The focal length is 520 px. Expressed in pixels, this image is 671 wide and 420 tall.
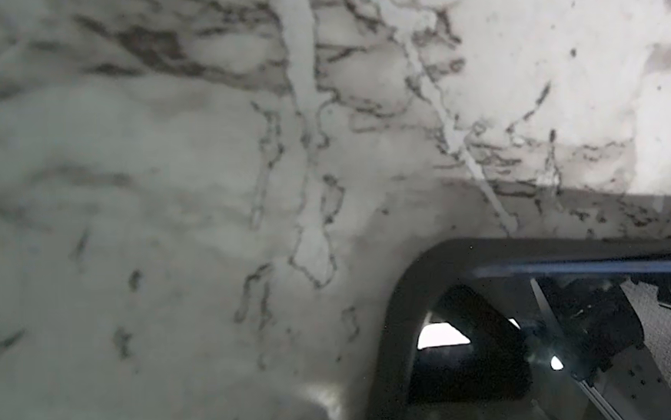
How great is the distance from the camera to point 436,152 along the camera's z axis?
92mm

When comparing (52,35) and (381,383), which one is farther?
(381,383)

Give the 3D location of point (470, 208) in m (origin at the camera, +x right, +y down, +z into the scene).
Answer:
(0.027, 0.000, 0.097)

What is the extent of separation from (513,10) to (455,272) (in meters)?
0.046

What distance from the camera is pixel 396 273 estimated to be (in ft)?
0.317

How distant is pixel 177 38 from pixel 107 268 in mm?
31

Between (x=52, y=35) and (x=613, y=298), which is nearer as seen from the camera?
(x=52, y=35)

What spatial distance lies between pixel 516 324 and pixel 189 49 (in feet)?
0.223

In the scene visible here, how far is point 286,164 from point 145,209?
0.79 inches

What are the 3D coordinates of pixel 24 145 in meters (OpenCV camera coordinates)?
(-0.037, -0.008, 0.075)

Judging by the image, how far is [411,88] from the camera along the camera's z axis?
0.087 metres

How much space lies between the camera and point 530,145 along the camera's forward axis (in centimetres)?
9.7

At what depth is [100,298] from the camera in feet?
0.274

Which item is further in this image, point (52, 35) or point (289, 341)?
point (289, 341)

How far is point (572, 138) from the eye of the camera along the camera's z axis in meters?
0.100

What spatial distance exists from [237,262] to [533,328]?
53 mm

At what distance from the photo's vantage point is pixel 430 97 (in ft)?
0.290

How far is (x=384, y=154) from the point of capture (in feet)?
0.292

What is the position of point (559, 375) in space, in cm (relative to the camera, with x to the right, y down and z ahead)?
(4.5, 3.1, 9.8)

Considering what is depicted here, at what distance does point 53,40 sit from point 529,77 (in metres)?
0.074

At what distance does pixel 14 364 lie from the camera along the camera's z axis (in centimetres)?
8.3
